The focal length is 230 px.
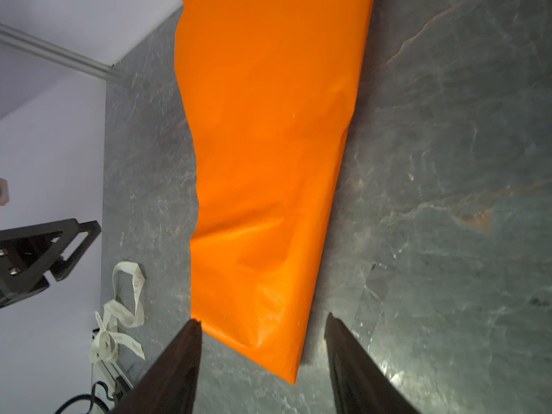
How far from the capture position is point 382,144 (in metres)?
0.198

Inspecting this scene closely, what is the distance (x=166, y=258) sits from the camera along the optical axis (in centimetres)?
41.9

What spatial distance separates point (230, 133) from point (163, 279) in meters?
0.303

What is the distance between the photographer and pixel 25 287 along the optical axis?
0.727 ft

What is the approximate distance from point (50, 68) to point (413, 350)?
903 mm

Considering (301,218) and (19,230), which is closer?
(301,218)

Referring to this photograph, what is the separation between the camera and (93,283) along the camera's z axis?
681mm

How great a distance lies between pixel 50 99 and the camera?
1.869 feet

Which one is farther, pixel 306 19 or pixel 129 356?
pixel 129 356

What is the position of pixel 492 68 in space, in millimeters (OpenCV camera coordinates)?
(142, -86, 158)

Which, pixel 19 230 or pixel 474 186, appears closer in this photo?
pixel 474 186

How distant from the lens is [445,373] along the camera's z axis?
0.580ft

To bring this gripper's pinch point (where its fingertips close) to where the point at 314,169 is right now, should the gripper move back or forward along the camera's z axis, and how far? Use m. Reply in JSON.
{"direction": "forward", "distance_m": 0.102}

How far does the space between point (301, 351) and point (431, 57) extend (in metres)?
0.256

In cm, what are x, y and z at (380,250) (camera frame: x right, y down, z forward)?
(8.7, 3.4, 20.1)

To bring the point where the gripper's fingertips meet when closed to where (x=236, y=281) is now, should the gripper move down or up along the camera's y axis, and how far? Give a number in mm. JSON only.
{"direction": "down", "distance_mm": 24}

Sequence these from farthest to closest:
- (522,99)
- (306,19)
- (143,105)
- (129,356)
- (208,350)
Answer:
(129,356) > (143,105) > (208,350) > (306,19) > (522,99)

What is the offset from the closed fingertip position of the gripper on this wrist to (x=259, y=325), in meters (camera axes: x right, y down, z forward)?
(-0.009, 0.058, 0.130)

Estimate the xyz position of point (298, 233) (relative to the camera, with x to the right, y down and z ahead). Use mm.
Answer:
(20, 21, 204)

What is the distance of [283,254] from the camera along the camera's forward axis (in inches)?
8.40

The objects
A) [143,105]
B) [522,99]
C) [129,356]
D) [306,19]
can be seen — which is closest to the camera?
[522,99]

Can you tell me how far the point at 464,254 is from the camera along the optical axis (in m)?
0.169

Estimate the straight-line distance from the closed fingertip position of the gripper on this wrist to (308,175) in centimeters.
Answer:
13.2

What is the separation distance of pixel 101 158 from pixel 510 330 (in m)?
0.870

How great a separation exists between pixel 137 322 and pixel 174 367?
1.683ft

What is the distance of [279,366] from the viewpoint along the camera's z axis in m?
0.226

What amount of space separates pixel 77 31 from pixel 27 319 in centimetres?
68.4
